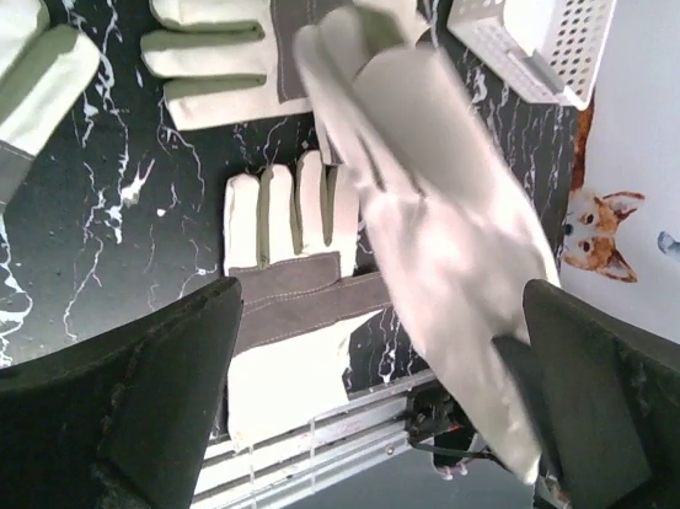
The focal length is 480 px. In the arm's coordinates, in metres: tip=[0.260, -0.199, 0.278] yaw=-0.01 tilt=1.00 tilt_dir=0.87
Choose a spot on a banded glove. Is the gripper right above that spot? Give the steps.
Banded glove: at (458, 239)
Where the gripper would land: (119, 209)
Offset right in the image ~ 0.069 m
Offset up in the image ~ 0.004 m
Image right, in the arm's axes = (cos(yaw), sin(yaw)) = (cos(-0.01), sin(-0.01)) = (1.000, -0.010)
Image up, in the arm's axes = (-sin(yaw), cos(yaw)) = (0.010, 1.000)
Move = offset right * image right + offset up * image up = 0.069 * (1.000, -0.010) + 0.004 * (0.010, 1.000) = (0.069, 0.003) m
Goal = tip + move = (0.260, -0.199) + (0.069, 0.003) = (0.329, -0.196) m
Length of the move = sqrt(0.069**2 + 0.003**2) = 0.069 m
Lined up (within 0.02 m)? 0.069 >= 0.02, so no
